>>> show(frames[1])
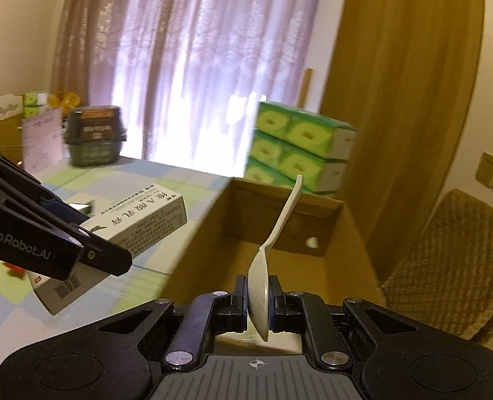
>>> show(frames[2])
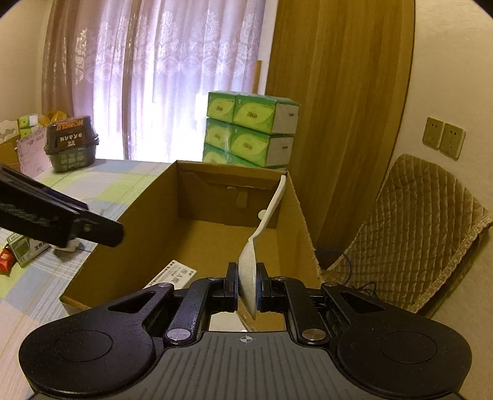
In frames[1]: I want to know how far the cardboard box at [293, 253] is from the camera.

Roughly 0.512 m from the viewpoint.

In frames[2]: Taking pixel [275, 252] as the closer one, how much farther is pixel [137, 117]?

Pixel [137, 117] is 0.997 m farther back.

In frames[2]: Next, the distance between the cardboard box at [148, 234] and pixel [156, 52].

I'd say 1.484 m.

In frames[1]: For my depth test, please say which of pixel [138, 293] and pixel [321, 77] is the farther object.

My answer is pixel [321, 77].

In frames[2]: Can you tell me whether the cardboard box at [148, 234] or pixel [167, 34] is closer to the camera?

The nearer one is the cardboard box at [148, 234].

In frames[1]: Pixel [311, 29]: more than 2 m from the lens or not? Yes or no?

no

